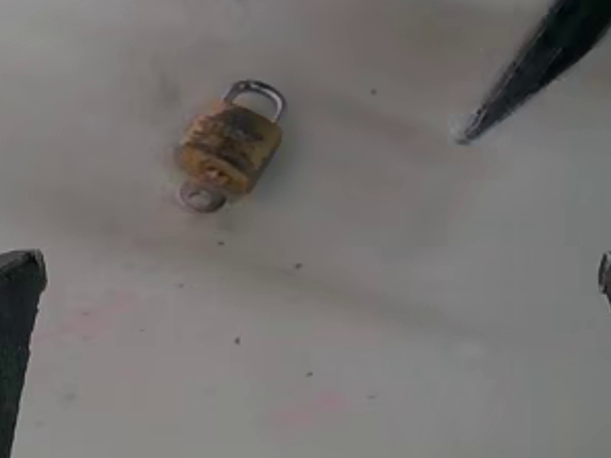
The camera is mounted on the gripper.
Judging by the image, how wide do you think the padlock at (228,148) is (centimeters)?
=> 2.3
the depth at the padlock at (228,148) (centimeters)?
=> 22.2
